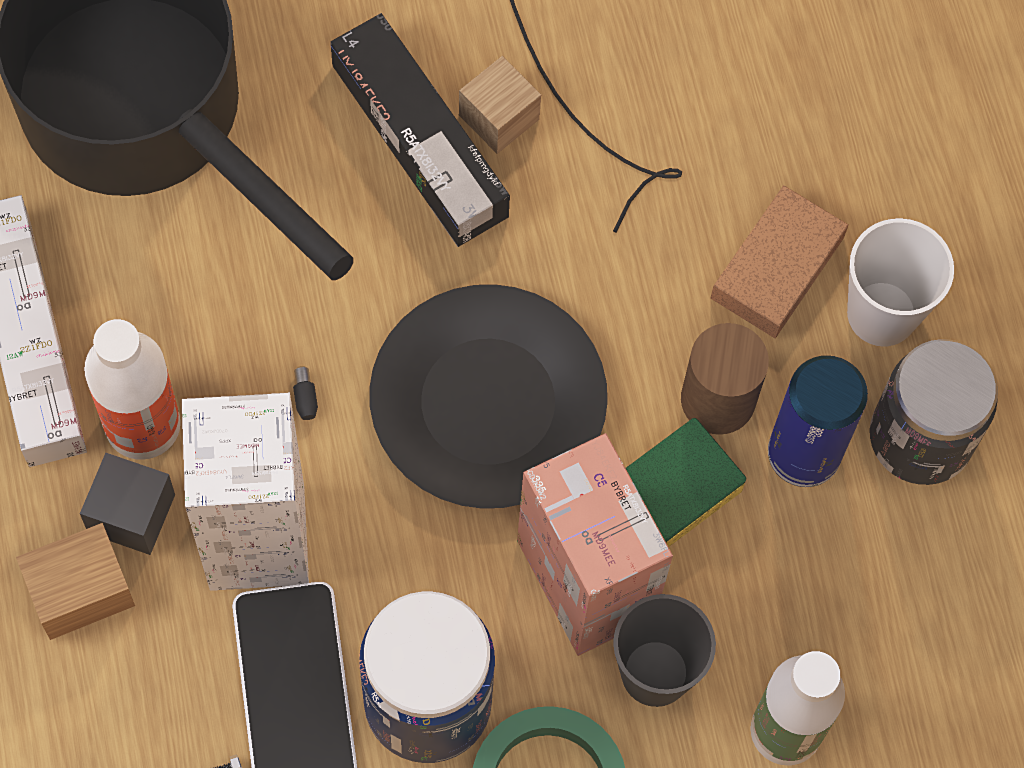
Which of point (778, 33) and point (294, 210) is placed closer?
point (294, 210)

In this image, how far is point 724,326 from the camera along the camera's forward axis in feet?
6.164

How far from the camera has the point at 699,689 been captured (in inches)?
73.72

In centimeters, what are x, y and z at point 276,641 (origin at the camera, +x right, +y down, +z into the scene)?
(-16.3, 17.9, 186.8)

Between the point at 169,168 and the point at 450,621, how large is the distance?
17.15 inches

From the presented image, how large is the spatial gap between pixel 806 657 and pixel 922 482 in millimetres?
248

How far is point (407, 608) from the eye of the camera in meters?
1.743

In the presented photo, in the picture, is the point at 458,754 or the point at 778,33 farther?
the point at 778,33

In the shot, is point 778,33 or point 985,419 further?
point 778,33

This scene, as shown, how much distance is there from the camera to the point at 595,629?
5.996ft

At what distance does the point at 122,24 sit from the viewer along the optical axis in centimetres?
203.3

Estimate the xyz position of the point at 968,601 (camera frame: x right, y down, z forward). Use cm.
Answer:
(32.2, 15.3, 189.9)

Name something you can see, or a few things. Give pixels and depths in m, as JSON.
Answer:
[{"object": "block", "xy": [499, 104], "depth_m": 1.975}, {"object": "can", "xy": [817, 420], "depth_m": 1.801}]

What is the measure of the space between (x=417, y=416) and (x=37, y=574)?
0.292 meters

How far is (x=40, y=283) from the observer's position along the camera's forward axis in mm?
1922

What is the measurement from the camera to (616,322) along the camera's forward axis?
6.446ft

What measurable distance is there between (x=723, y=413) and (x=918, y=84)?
32.7 cm

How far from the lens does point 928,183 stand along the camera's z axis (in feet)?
6.592
